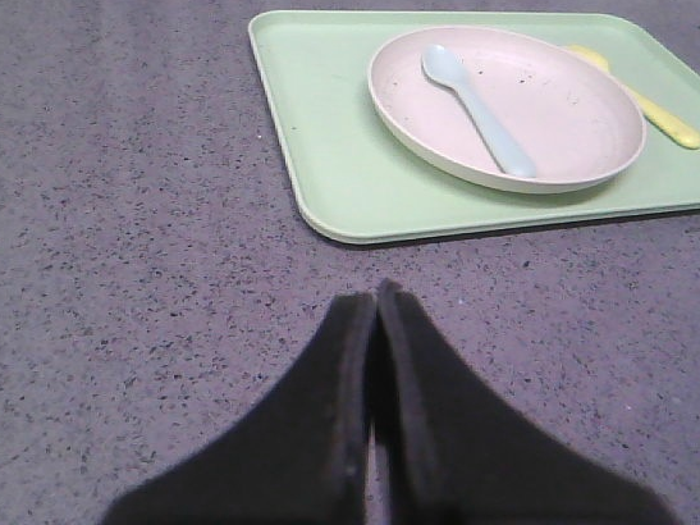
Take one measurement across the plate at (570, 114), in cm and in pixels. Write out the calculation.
Real span ≈ 19.3 cm
Edge pixels: (367, 71), (642, 149)
Span in the image = √((642 − 367)² + (149 − 71)²) = 286 px
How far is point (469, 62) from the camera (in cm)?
51.9
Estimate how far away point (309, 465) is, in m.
0.065
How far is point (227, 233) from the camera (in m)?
0.347
